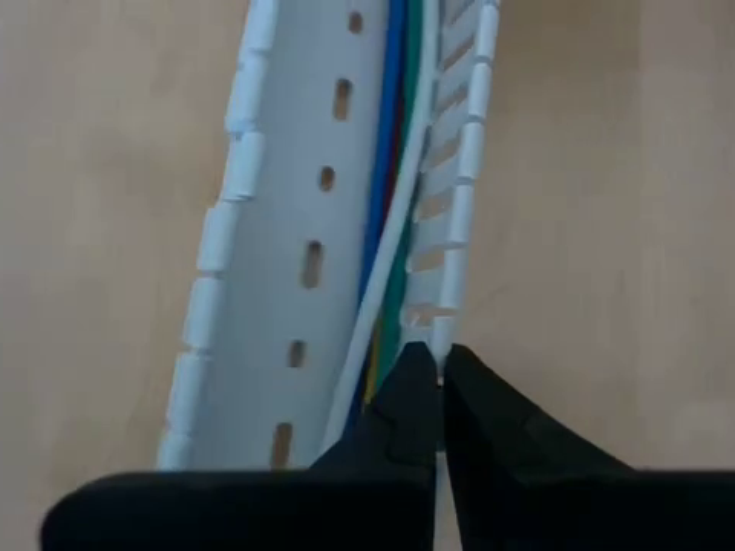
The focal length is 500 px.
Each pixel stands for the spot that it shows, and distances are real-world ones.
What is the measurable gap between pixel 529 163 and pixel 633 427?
0.277 ft

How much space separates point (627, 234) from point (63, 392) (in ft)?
0.55

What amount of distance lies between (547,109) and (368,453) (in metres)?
0.13

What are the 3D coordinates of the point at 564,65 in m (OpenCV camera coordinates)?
(0.063, -0.067, 0.154)

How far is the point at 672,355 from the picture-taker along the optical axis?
14.0 centimetres

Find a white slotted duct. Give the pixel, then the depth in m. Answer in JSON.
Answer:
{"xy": [307, 230], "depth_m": 0.140}

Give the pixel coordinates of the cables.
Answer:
(394, 182)

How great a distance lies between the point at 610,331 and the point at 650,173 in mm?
52

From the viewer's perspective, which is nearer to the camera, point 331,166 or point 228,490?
point 228,490

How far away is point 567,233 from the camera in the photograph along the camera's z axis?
5.77 inches

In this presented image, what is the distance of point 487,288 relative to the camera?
0.472 feet

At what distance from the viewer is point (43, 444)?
13.7cm

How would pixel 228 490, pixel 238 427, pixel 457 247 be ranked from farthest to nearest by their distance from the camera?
pixel 238 427
pixel 457 247
pixel 228 490

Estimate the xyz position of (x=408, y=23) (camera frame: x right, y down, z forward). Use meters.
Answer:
(0.012, -0.075, 0.148)

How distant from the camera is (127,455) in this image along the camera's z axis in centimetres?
13.7

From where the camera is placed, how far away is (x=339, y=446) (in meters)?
0.06

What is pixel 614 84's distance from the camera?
153mm

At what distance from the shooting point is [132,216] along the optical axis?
0.14 m

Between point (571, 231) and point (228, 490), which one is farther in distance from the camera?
point (571, 231)
